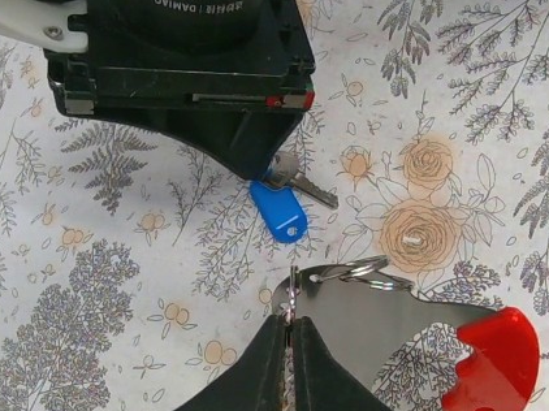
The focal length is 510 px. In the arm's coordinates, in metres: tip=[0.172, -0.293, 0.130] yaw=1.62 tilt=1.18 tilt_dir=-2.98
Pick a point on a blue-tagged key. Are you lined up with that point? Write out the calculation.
Blue-tagged key: at (280, 210)
Where the gripper would land, going straight down: (354, 360)
Error right in the image: about -0.037 m
Error up in the image: about 0.084 m
Image right, in the arm's axes = (cos(yaw), sin(yaw)) = (cos(1.62), sin(1.62)) = (-0.049, 0.999)
Image up, in the arm's axes = (-sin(yaw), cos(yaw)) = (-0.999, -0.049)
Move = error right * image right + error up * image up = -0.037 * (-0.049, 0.999) + 0.084 * (-0.999, -0.049) = (-0.082, -0.041) m
Goal = tip + move = (0.172, -0.293) + (-0.082, -0.041) = (0.090, -0.334) m
Length of the move = sqrt((-0.082)^2 + (-0.041)^2) = 0.092 m
Lined up (within 0.02 m)? 0.092 >= 0.02, so no
